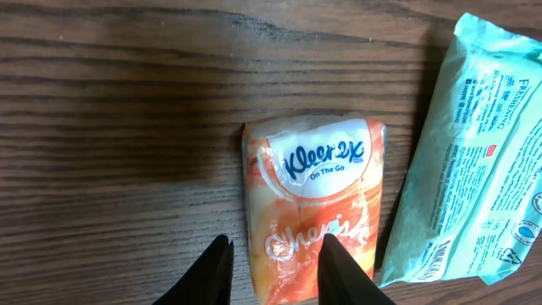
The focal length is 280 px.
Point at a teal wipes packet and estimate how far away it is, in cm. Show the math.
Position in the image: (466, 230)
Endpoints: (452, 278), (520, 36)
Apparent span = sqrt((520 - 452)^2 + (278 - 36)^2) = 251 px
Actual span ≈ 11.6 cm
Distance from the camera = focal length * actual span / apparent span = 280 * 11.6 / 251 = 12.9 cm
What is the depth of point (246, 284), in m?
0.137
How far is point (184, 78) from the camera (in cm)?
10.3
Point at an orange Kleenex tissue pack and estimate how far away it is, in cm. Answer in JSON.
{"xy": [313, 155], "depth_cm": 9.5}
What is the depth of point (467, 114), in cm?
10.7
